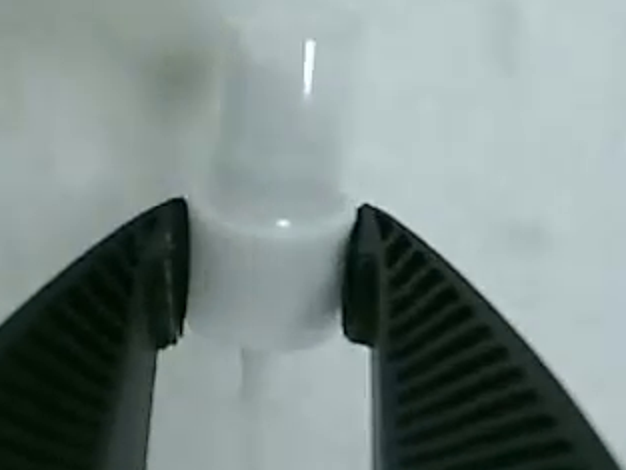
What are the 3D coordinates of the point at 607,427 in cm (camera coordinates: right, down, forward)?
(6.1, 4.0, 19.5)

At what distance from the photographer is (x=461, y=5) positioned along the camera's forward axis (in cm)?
15.1

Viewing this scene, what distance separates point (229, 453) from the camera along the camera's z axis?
0.201m

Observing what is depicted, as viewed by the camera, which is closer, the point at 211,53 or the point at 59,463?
the point at 59,463

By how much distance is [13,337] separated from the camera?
0.106m

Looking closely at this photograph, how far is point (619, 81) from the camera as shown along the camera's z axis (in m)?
0.156

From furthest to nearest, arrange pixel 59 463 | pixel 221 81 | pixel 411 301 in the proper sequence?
pixel 221 81, pixel 411 301, pixel 59 463

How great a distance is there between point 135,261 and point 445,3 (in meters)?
0.069

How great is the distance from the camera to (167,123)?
163 millimetres

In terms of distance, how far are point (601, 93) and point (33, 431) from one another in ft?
0.363

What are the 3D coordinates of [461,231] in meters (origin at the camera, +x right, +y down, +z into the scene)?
(0.028, -0.001, 0.172)

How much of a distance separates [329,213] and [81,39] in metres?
0.058

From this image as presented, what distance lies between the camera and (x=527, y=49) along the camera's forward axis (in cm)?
15.4

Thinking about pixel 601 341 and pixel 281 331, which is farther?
pixel 601 341

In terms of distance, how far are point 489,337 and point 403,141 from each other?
61 mm

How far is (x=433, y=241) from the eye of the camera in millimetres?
174

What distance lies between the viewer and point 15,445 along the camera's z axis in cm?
9.3

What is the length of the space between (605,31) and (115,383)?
0.101 meters

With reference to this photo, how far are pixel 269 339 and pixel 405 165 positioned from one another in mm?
47

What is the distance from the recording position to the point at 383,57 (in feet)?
0.510

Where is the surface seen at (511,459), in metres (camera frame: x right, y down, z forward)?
(0.020, 0.022, 0.094)

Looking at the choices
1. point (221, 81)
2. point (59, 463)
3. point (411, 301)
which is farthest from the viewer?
point (221, 81)
